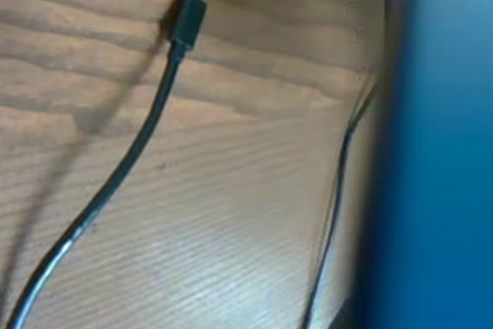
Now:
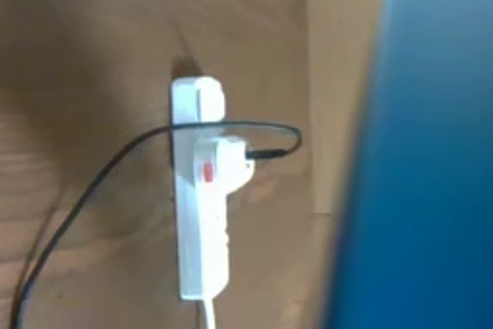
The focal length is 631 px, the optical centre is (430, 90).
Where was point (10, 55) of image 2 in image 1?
out of view
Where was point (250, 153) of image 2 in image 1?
out of view
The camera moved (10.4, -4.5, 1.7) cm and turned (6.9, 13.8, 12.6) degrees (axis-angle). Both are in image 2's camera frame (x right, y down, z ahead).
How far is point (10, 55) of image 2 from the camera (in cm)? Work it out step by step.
Match in image 1: out of view, so can't triangulate
Depth by eye ≈ 38.5 cm
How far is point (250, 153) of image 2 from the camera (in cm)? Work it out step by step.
Match in image 1: out of view, so can't triangulate
Depth by eye ≈ 60.0 cm
